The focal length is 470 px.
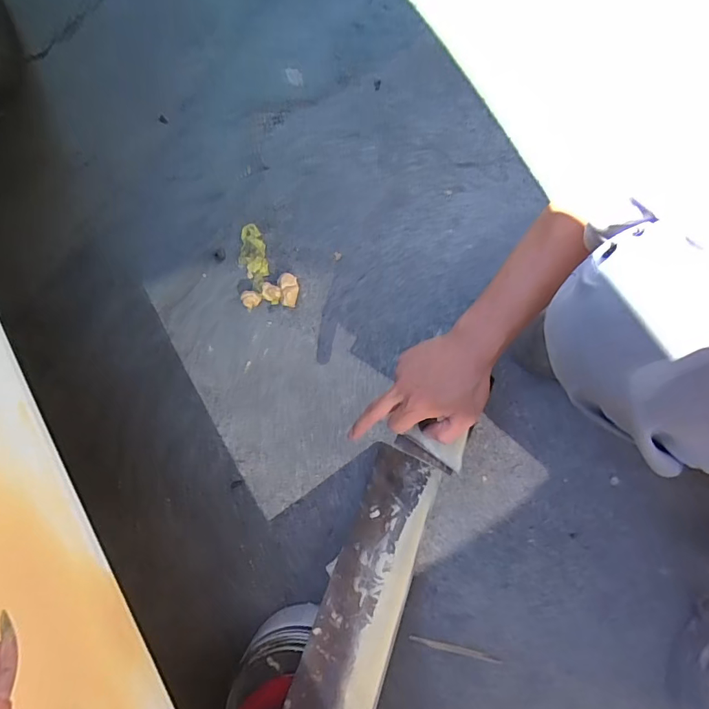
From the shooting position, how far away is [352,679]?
0.475m

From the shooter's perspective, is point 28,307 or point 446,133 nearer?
point 28,307

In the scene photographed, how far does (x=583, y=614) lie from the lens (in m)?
0.567

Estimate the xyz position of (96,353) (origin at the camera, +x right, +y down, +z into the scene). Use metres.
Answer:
(-0.351, -0.001, 0.632)

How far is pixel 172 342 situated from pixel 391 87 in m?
0.503

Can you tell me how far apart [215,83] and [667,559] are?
88.7cm

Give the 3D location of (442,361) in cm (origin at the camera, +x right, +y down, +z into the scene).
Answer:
(9.0, 0.8, 47.7)

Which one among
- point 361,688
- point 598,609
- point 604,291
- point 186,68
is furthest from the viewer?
point 186,68

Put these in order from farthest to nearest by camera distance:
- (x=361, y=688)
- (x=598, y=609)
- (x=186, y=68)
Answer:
(x=186, y=68), (x=598, y=609), (x=361, y=688)

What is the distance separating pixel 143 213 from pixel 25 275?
0.173 m

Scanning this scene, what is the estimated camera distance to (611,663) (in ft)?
1.820

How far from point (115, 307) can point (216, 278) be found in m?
0.143

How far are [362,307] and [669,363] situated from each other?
17.57 inches

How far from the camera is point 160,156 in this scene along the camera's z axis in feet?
2.206

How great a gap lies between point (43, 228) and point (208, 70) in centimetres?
33.1

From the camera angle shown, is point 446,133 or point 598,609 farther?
point 446,133

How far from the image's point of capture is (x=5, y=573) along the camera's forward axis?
0.757 feet

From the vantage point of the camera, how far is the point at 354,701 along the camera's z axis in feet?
1.530

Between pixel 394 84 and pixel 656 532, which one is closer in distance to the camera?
pixel 656 532

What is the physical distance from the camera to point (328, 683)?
1.542ft

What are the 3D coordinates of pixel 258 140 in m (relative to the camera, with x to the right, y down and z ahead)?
(-0.144, -0.321, 0.697)

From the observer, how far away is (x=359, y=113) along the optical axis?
0.693 meters

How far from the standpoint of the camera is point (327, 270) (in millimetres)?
654
